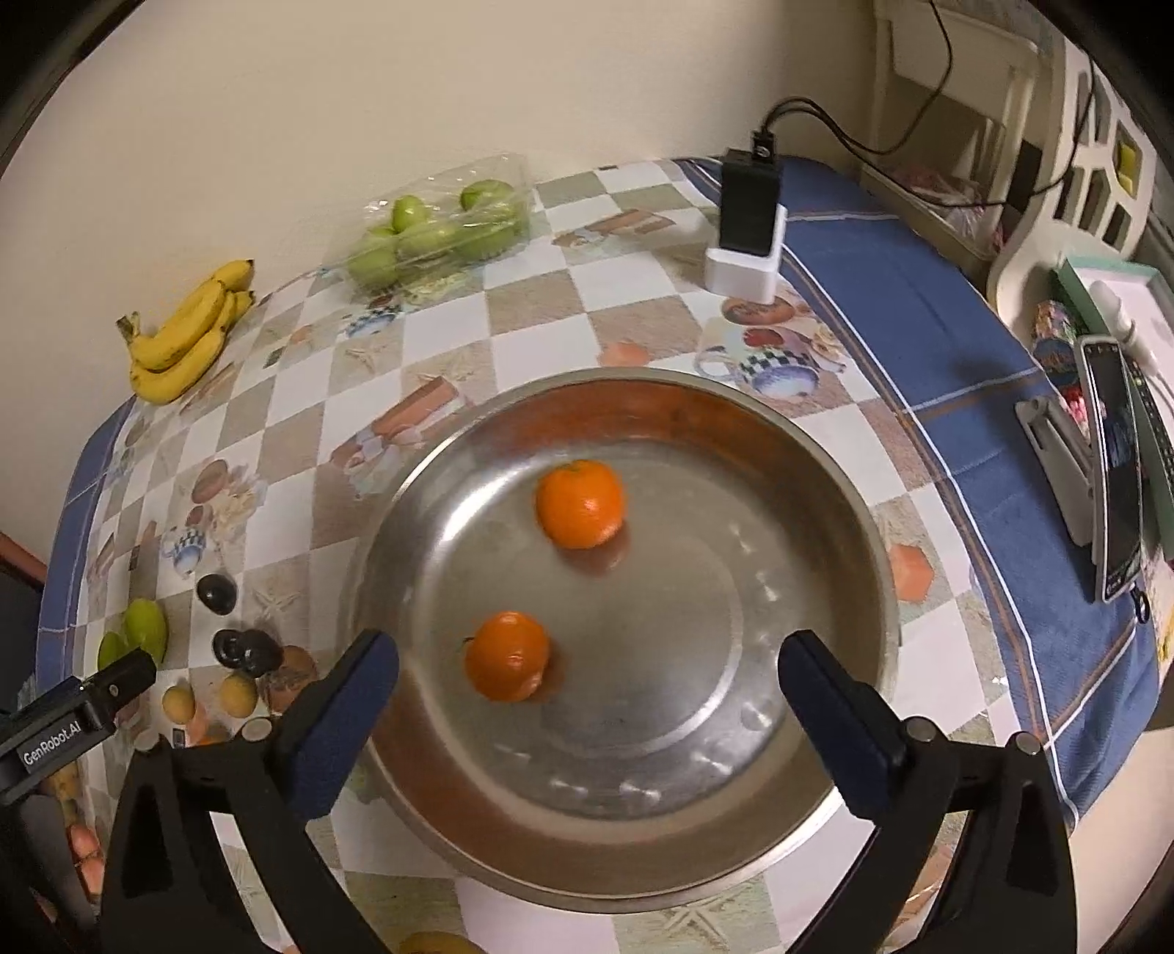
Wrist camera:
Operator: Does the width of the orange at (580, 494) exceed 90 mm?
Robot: Nope.
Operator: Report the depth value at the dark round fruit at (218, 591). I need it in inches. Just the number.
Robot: 8.4
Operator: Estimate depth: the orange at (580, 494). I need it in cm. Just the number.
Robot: 18.5
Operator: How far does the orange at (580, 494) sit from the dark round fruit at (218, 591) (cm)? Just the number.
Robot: 24.1
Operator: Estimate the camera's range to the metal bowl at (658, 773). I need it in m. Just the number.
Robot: 0.161
